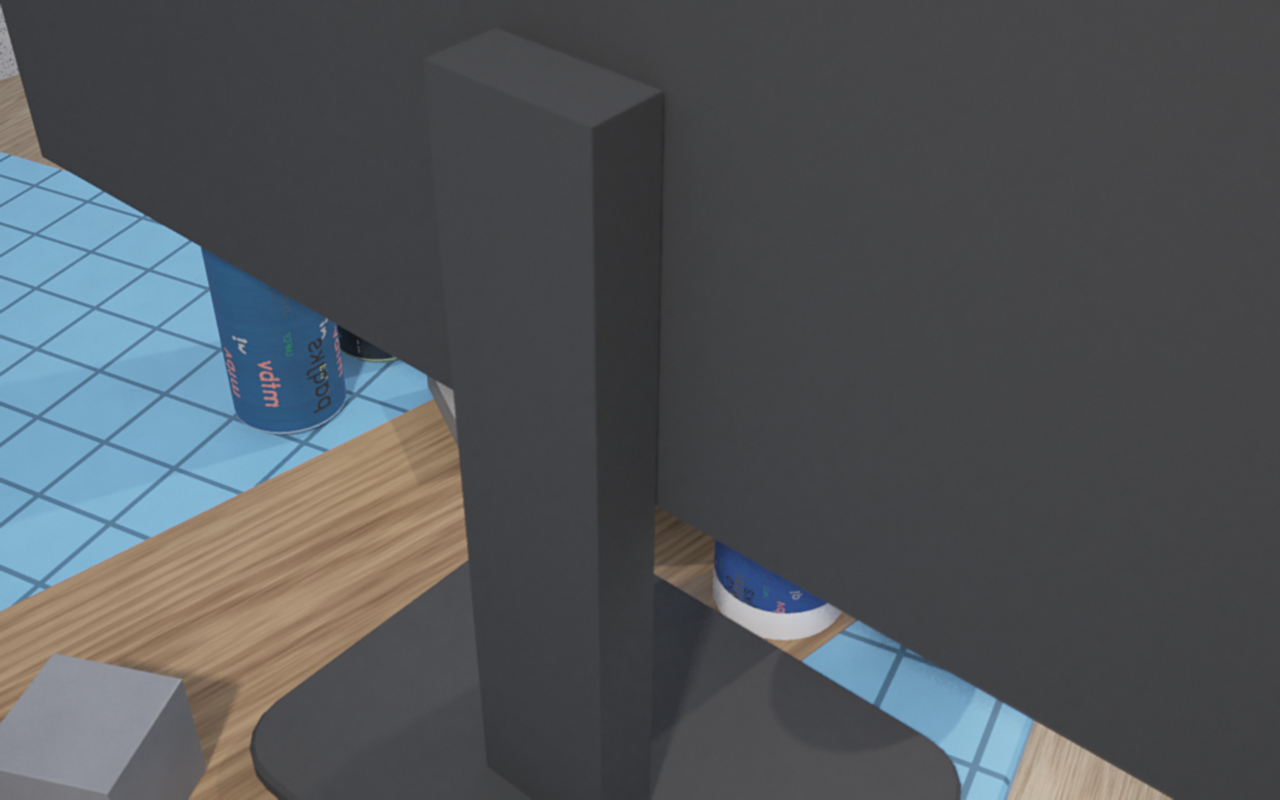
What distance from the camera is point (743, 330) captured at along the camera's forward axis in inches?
14.19

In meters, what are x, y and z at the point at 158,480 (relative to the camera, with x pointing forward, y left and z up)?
(0.654, 0.218, -0.036)

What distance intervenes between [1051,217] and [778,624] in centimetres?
31.4

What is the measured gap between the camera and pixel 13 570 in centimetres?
60.7

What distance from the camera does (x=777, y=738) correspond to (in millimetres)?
526

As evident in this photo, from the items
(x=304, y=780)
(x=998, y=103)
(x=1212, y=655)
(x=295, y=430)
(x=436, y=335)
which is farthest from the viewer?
(x=295, y=430)

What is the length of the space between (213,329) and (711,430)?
1.431 ft

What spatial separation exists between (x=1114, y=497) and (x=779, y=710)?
0.826ft

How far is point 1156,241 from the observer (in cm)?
27.4

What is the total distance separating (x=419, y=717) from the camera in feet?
1.748

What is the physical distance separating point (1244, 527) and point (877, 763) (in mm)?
253

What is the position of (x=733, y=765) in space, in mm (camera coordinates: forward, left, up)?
(517, -33, -131)

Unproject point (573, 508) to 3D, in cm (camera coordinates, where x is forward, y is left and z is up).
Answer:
(40.0, 1.8, -3.0)

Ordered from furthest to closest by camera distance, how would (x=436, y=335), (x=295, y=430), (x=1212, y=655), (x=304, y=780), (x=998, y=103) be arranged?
(x=295, y=430) → (x=304, y=780) → (x=436, y=335) → (x=1212, y=655) → (x=998, y=103)

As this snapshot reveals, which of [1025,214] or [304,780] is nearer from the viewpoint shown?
[1025,214]

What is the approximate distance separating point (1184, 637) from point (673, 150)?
161 millimetres

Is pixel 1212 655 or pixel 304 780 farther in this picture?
pixel 304 780

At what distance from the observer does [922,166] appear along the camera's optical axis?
30.1cm

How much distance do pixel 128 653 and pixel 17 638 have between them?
0.047 meters

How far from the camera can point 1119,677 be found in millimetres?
332

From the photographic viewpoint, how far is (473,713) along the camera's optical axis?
0.535 m

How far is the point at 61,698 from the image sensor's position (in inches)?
19.22

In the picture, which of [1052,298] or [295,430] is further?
[295,430]
